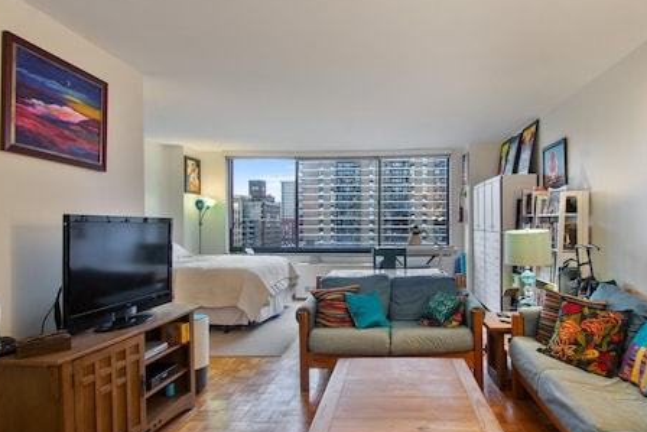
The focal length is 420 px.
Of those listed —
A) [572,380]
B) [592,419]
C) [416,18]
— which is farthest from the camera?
[416,18]

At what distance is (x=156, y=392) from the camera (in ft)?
9.30

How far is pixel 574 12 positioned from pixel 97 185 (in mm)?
3234

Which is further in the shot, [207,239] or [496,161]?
[207,239]

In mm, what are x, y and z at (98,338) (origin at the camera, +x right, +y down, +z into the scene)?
(-1123, 629, 2295)

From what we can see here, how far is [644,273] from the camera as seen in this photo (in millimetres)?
2628

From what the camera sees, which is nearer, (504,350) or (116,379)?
(116,379)

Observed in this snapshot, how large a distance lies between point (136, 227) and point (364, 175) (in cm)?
515

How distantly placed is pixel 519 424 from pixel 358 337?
3.98ft

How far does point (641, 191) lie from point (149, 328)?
3.29m

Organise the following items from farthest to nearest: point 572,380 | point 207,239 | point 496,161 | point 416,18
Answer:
point 207,239
point 496,161
point 416,18
point 572,380

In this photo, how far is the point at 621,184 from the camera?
9.65 feet

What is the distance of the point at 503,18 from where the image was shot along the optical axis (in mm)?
2420

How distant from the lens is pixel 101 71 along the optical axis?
3167 millimetres

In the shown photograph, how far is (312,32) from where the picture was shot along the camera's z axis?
273cm

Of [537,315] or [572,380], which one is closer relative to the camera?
[572,380]

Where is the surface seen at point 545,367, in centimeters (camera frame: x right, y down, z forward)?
(130, 89, 231)

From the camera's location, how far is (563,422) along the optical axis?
1876 mm

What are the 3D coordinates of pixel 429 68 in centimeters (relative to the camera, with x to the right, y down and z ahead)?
(85, -115, 328)

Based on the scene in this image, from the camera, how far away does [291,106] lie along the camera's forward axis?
4501 millimetres

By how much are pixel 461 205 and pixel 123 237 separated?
18.1ft

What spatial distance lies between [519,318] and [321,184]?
16.8 feet

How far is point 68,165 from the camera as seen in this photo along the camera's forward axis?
2874 millimetres
